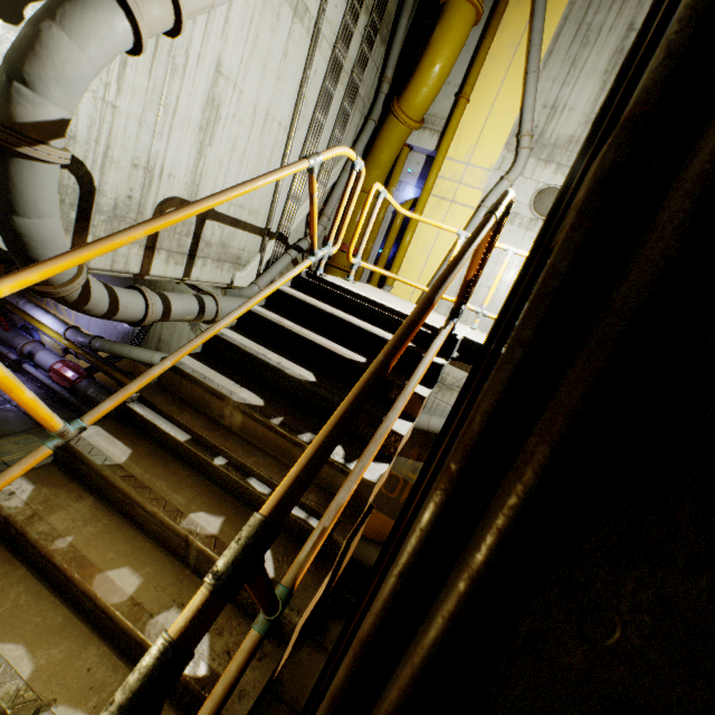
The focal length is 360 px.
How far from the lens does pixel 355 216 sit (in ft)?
32.9

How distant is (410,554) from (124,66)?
6178 millimetres

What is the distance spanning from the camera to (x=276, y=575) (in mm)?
2027

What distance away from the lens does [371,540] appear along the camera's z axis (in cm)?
1038

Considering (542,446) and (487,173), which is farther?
(487,173)

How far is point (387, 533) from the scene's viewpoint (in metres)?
11.1

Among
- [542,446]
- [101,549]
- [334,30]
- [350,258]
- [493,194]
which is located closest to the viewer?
[542,446]

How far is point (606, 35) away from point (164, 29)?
367 inches

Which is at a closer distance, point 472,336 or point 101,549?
point 101,549

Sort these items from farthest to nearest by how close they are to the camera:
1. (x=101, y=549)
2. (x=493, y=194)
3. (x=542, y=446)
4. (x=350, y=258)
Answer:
(x=493, y=194), (x=350, y=258), (x=101, y=549), (x=542, y=446)

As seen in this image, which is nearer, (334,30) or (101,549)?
(101,549)

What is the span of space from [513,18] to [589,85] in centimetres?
244

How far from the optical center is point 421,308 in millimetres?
1742

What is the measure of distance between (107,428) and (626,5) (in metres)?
12.2

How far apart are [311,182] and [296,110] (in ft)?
16.4

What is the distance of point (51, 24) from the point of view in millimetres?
2877

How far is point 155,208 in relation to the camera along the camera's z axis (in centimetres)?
551

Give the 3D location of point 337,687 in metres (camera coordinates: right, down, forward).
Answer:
(-0.03, 0.58, 0.63)

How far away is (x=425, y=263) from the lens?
32.0 ft

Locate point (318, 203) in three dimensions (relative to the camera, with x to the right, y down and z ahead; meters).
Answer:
(-0.99, -3.93, 9.15)

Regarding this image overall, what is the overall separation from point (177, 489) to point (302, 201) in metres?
7.88

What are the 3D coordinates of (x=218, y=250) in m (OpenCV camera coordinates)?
(-2.73, -2.09, 7.01)

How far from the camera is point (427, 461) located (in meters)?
3.66
